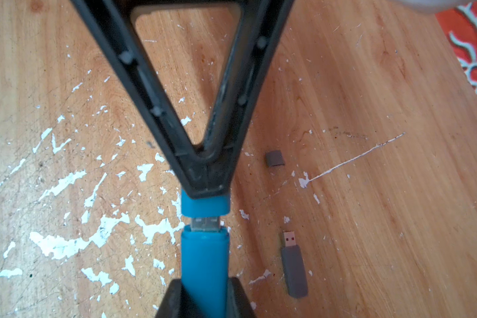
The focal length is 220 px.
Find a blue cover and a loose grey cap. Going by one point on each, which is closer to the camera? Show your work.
Blue cover: at (205, 205), depth: about 9.1 cm
Loose grey cap: at (275, 159), depth: about 23.7 cm
Depths: 9.1 < 23.7
Closer to the camera: blue cover
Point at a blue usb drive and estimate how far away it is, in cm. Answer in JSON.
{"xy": [204, 272], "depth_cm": 9.0}
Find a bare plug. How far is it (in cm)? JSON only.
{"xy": [292, 269], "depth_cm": 20.8}
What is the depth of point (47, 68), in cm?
20.6
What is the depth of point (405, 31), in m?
0.36
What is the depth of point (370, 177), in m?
0.27
